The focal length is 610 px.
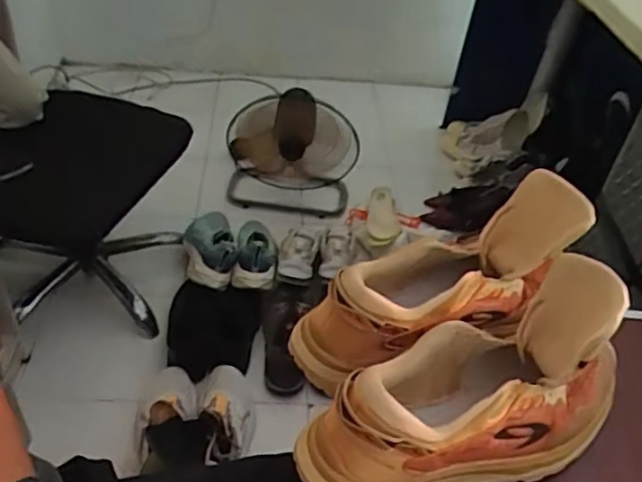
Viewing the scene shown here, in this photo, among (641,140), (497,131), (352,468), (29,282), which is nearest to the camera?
(352,468)

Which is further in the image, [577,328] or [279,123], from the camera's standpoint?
[279,123]

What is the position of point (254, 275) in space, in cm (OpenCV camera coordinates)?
(-14.7, 7.6, 133.2)

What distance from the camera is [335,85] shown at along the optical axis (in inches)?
82.68

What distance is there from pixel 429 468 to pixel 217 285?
933 mm

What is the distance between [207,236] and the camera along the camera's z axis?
4.688 feet

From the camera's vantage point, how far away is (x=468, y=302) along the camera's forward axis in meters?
0.537

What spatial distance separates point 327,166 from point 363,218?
19.3 cm

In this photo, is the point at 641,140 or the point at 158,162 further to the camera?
the point at 158,162

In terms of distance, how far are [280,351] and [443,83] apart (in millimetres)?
1390

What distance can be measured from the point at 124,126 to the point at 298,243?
49.7cm

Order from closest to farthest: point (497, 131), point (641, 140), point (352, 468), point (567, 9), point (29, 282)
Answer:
point (352, 468) → point (641, 140) → point (29, 282) → point (567, 9) → point (497, 131)

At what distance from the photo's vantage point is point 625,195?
117.5 centimetres

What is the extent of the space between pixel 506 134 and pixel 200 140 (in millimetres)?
914

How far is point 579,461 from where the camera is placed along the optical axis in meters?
0.535

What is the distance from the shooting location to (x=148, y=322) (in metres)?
1.333

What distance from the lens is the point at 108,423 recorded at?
3.881 ft

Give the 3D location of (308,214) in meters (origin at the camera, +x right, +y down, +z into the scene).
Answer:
(-0.033, -0.073, 1.659)

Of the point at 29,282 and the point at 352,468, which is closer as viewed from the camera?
the point at 352,468

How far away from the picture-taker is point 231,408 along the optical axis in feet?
3.769

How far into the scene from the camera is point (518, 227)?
0.584 meters

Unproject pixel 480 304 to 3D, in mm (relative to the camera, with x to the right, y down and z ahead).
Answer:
(145, 58, 550)

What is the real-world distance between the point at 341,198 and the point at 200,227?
19.10 inches
